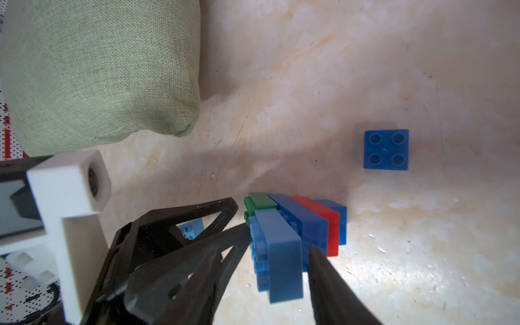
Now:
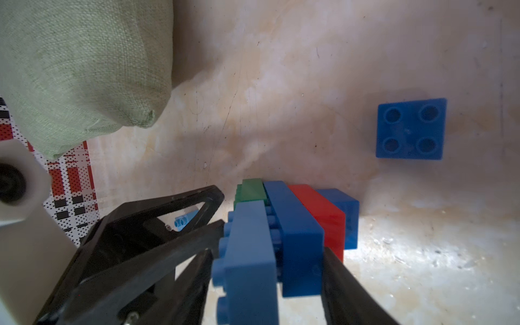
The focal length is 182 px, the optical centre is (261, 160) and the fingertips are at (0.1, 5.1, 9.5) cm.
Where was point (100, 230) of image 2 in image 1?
[134, 232]
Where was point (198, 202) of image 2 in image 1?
[216, 211]
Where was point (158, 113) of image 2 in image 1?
[193, 126]
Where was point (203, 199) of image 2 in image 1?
[221, 208]
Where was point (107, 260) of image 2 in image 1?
[144, 256]
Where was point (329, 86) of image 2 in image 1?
[327, 115]
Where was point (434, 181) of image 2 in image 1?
[403, 187]
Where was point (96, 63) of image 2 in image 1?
[151, 82]
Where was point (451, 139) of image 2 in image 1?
[413, 158]
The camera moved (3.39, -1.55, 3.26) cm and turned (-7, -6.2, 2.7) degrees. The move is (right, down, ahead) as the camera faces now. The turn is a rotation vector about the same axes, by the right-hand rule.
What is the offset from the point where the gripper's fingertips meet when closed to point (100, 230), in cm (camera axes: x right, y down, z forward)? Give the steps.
Same point in image 1: (134, 232)
Lens distortion: small
With the camera's turn undone = (134, 232) rotated by (7, 6.2, -2.7) degrees = (168, 209)
Parallax in x = 168 − 100 = 68 px
Pixels from centre = 168 − 261 = -93 px
Depth = (focal length × move right − pixels from centre × move ahead) / parallax = (182 × 3.39 − (-93) × 3.26) / 68 = (616.98 − (-303.18)) / 68 = 920.16 / 68 = 13.5 cm
Right of the camera ≈ -12.0 cm
Down from the camera ≈ 4.9 cm
From the fingertips = (right, down, depth) − fingertips = (-12.0, 4.9, 13.5) − (0.1, 5.1, 9.5) = (-12.1, -0.2, 4.0) cm
Would the fingertips close on that exact spot? no
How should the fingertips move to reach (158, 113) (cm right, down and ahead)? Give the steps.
Same point in image 1: (193, 126)
Lens distortion: small
With the camera's turn undone = (193, 126) rotated by (7, 6.2, -2.7) degrees = (211, 107)
Parallax in x = 211 − 158 = 53 px
Pixels from centre = 211 − 261 = -50 px
Depth = (focal length × move right − pixels from centre × move ahead) / parallax = (182 × 3.39 − (-50) × 3.26) / 53 = (616.98 − (-163)) / 53 = 779.98 / 53 = 14.7 cm
Right of the camera ≈ -8.4 cm
Down from the camera ≈ -3.5 cm
From the fingertips = (right, down, depth) − fingertips = (-8.4, -3.5, 14.7) − (0.1, 5.1, 9.5) = (-8.5, -8.6, 5.2) cm
Would the fingertips close on that exact spot? no
